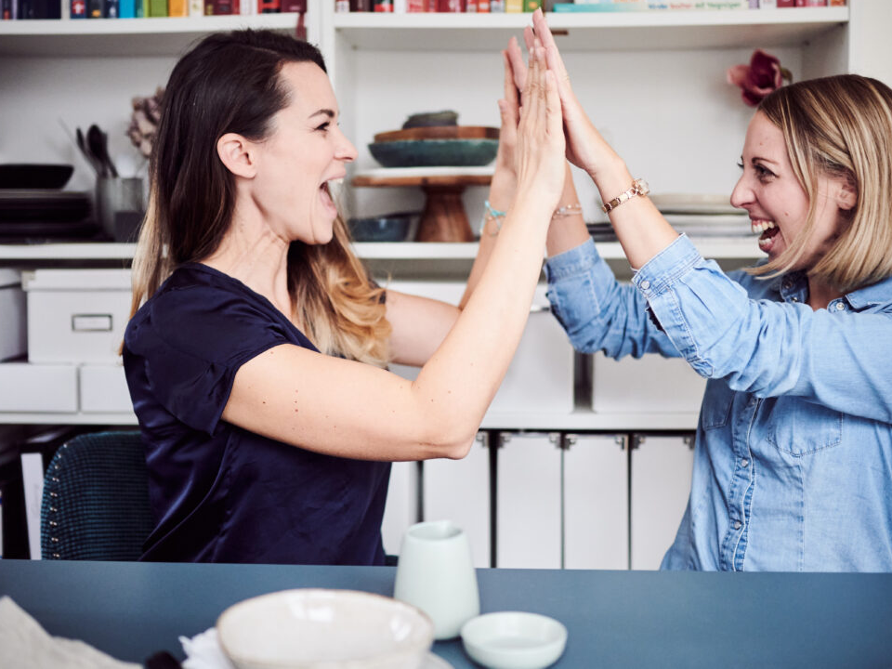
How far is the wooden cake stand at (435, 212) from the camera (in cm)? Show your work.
Edge pixels: (351, 182), (491, 182)
True size ≈ 30.7 cm
Size in pixels = 491 − 351 = 140 px
Focal length ≈ 840 px
Distance = focal length × true size / size in pixels = 840 × 30.7 / 140 = 184.2 cm
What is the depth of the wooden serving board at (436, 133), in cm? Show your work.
Edge pixels: (374, 135), (499, 132)
True size ≈ 26.5 cm
Size in pixels = √((499 − 374)² + (135 − 132)²) = 125 px
Distance = focal length × true size / size in pixels = 840 × 26.5 / 125 = 178.1 cm
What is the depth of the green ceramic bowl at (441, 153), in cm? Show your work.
Edge pixels: (371, 154), (497, 152)
True size ≈ 26.8 cm
Size in pixels = √((497 − 371)² + (154 − 152)²) = 126 px
Distance = focal length × true size / size in pixels = 840 × 26.8 / 126 = 178.7 cm
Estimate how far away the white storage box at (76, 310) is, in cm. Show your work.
Edge pixels: (27, 315), (129, 315)
True size ≈ 22.3 cm
Size in pixels = 129 − 27 = 102 px
Distance = focal length × true size / size in pixels = 840 × 22.3 / 102 = 183.6 cm
